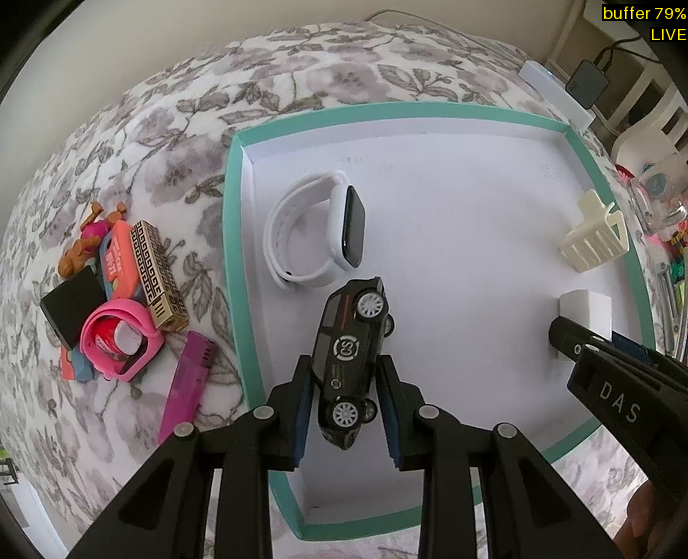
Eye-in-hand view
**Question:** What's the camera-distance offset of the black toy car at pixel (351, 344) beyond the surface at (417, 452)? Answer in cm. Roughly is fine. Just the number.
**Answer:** 4

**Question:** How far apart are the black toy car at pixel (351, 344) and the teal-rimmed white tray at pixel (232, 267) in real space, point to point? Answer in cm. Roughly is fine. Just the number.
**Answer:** 7

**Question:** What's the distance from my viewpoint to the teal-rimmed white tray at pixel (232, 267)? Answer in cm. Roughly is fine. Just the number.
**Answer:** 12

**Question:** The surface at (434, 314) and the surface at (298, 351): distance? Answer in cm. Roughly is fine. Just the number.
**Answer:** 8

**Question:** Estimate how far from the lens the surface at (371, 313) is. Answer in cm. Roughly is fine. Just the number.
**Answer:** 11

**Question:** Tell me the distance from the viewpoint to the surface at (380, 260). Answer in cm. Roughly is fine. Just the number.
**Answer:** 14

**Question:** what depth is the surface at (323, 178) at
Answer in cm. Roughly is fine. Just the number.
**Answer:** 12

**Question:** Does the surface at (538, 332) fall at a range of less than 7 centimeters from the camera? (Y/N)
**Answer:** N.

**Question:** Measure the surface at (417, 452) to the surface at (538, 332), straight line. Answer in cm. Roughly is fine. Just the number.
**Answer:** 12

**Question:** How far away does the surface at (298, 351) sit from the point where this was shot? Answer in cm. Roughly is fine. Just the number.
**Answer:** 14

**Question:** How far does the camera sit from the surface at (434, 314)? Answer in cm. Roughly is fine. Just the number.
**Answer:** 14

